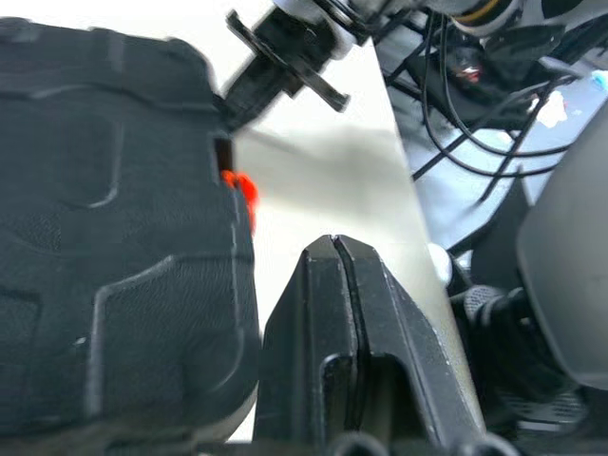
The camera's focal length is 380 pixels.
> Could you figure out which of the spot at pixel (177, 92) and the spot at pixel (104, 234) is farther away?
The spot at pixel (177, 92).
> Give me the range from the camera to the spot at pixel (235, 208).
18.2 centimetres.
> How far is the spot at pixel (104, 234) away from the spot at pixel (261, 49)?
15.4 centimetres.
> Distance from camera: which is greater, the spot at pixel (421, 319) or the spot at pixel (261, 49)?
The spot at pixel (261, 49).
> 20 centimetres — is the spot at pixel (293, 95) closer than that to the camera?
Nope.
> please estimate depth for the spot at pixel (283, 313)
6.8 centimetres.
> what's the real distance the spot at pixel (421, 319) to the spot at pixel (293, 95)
22.3 centimetres.
